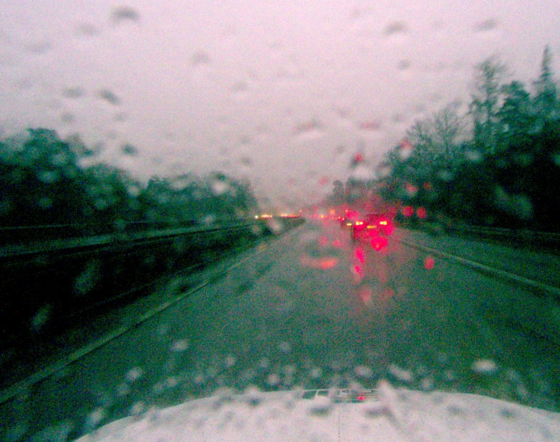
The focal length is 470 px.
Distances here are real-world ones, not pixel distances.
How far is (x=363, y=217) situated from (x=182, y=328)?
1789cm

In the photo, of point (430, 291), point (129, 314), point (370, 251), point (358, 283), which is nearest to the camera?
point (129, 314)

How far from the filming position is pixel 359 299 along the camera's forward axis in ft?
27.3

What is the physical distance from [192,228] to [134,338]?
12379mm

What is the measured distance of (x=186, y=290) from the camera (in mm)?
9559

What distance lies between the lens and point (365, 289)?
9094 millimetres

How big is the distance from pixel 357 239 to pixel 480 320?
1693 cm

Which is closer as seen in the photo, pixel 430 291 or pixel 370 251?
pixel 430 291

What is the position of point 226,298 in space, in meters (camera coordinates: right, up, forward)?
(-0.94, -1.38, 8.69)

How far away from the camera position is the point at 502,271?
11.6 meters

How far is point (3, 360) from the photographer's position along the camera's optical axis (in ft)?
18.3

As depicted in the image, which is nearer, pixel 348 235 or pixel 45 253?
pixel 45 253

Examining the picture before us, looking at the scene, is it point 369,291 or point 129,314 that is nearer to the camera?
point 129,314

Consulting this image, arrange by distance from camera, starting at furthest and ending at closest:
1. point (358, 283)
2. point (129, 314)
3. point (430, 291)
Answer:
point (358, 283), point (430, 291), point (129, 314)

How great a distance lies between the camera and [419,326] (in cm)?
609

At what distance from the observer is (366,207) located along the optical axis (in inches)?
914

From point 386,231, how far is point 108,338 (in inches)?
729

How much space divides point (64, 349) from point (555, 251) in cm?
1671

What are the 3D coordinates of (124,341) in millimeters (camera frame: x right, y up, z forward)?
(-1876, -1454, 6051)

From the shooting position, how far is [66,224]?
933 cm

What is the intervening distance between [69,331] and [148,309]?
1.34 metres

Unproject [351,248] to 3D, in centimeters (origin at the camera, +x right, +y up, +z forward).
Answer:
(367, -138, 2331)

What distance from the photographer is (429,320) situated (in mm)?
6411
